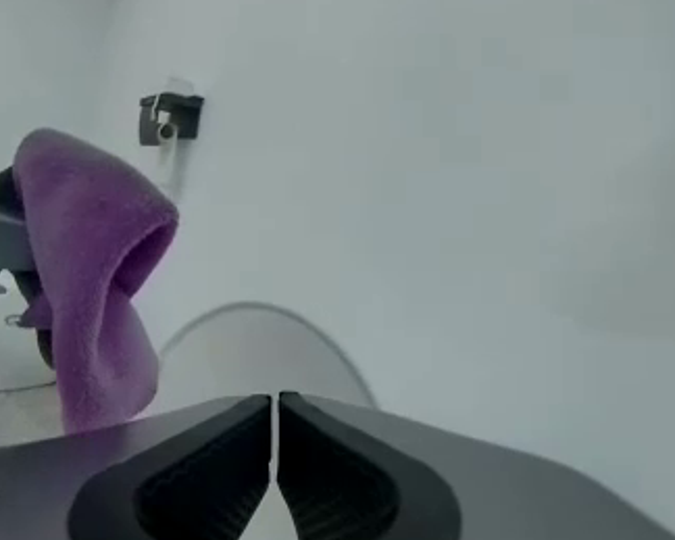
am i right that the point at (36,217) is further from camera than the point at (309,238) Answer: no
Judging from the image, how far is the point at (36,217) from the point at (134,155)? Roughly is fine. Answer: ~109 centimetres
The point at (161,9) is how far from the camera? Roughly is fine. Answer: ~78 centimetres
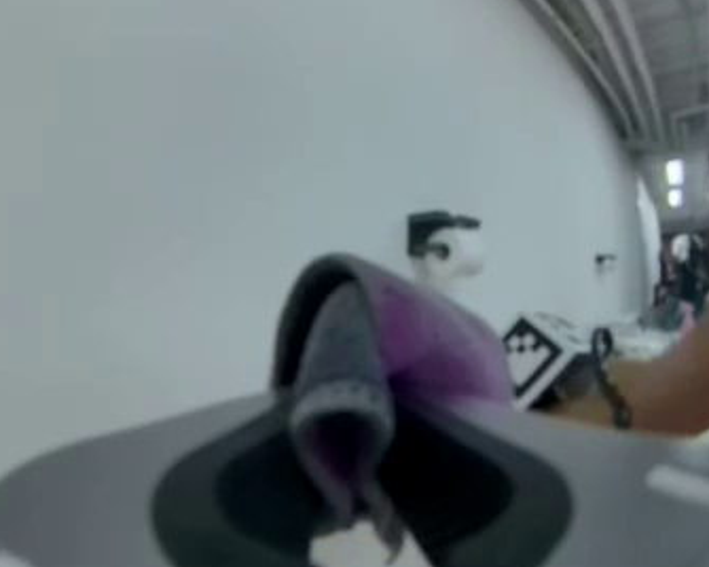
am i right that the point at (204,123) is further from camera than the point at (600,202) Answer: no
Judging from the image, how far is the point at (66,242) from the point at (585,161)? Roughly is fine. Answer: ~242 centimetres
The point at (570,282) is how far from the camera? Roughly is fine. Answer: ~143 centimetres
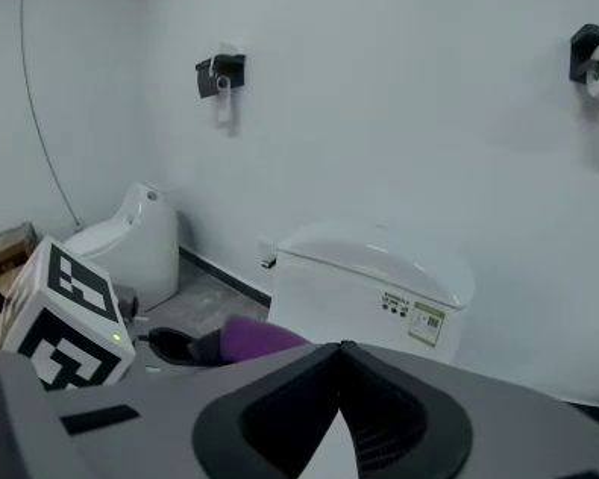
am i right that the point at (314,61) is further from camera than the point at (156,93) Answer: no
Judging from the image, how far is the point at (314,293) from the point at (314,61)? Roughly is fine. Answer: ~62 centimetres
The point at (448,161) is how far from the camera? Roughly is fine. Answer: ~44 centimetres
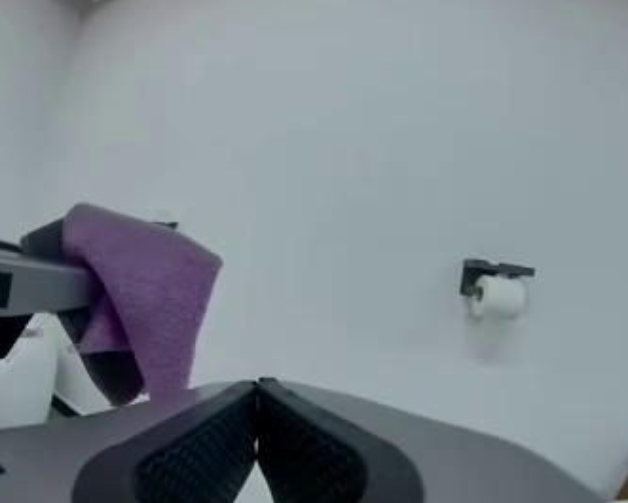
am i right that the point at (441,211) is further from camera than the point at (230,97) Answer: no
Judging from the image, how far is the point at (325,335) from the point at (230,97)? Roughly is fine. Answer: ~89 centimetres
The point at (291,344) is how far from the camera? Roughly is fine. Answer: ~86 centimetres
